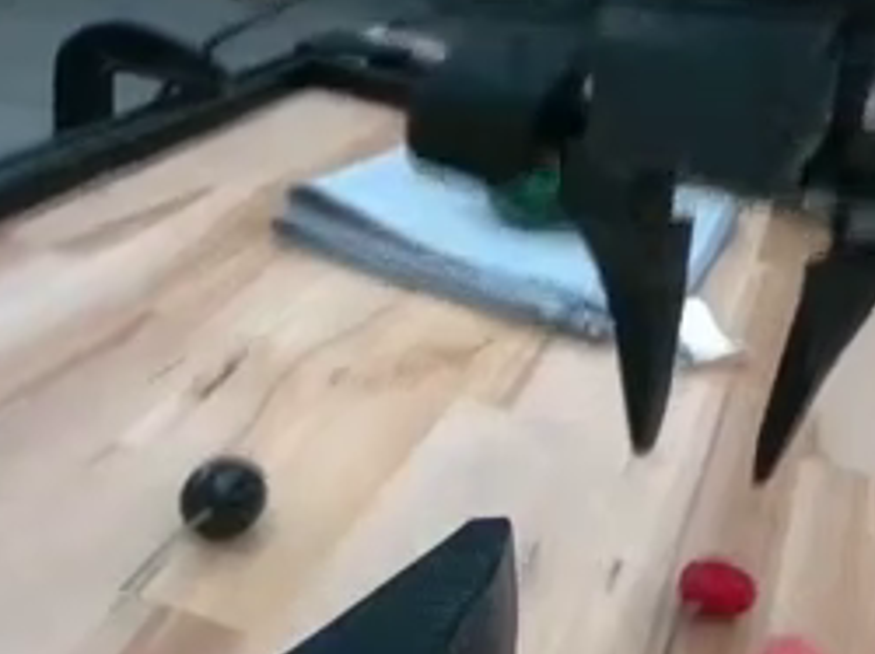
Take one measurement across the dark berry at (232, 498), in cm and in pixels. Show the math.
Physical size ≈ 2.5 cm
Opposite edges: (180, 498), (267, 498)
Apparent size = 267 − 180 = 87 px
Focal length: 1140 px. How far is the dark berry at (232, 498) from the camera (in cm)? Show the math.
Distance = focal length × physical size / apparent size = 1140 × 2.5 / 87 = 32.8 cm
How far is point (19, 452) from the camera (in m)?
0.356
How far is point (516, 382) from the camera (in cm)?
44.9
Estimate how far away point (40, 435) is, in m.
0.365
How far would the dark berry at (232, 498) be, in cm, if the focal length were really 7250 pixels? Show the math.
Distance = focal length × physical size / apparent size = 7250 × 2.5 / 87 = 208.3 cm
